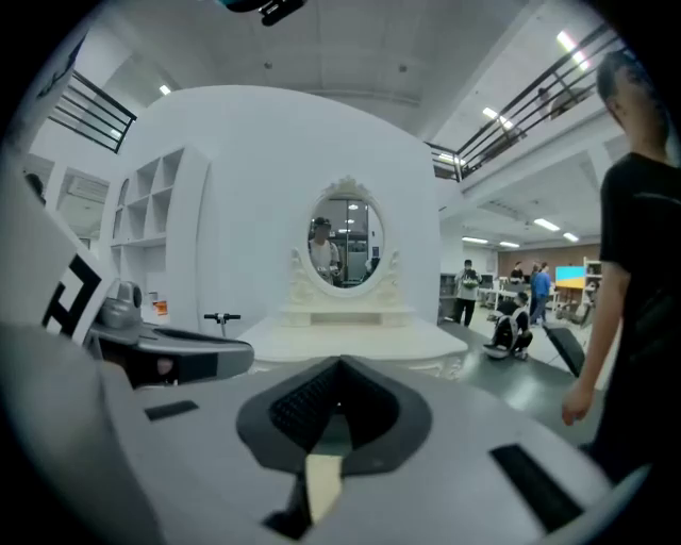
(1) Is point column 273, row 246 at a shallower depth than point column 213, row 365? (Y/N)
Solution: N
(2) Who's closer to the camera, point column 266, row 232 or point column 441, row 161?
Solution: Point column 266, row 232
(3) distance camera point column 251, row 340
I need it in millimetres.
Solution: 533mm
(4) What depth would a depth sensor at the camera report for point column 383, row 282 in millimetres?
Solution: 691mm
